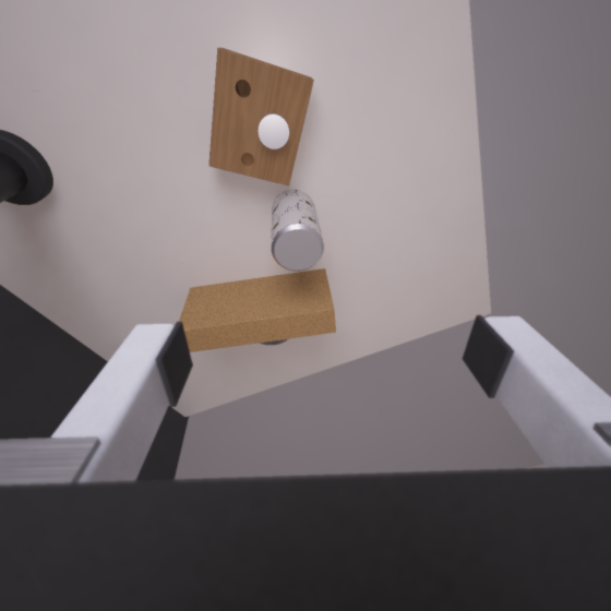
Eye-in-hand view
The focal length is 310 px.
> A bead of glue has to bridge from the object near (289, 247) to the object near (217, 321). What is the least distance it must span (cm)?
about 8.0 cm
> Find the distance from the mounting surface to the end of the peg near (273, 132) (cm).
about 0.9 cm
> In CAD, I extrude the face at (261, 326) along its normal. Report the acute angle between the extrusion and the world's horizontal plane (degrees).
about 90°
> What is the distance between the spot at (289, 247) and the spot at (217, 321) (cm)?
about 17.7 cm
